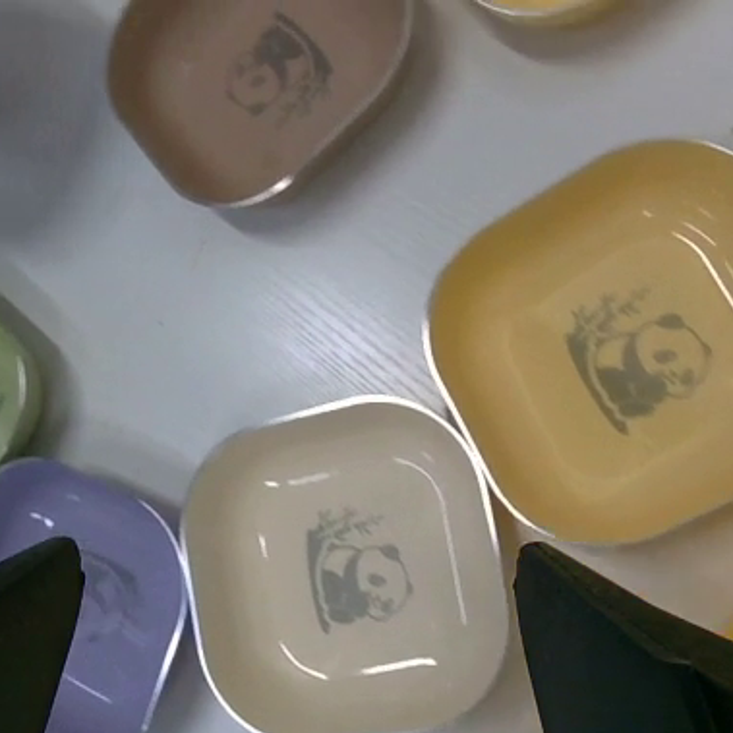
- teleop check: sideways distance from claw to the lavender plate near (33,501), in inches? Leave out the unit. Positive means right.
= -6.1
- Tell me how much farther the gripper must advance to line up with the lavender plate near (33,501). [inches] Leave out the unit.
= 6.5
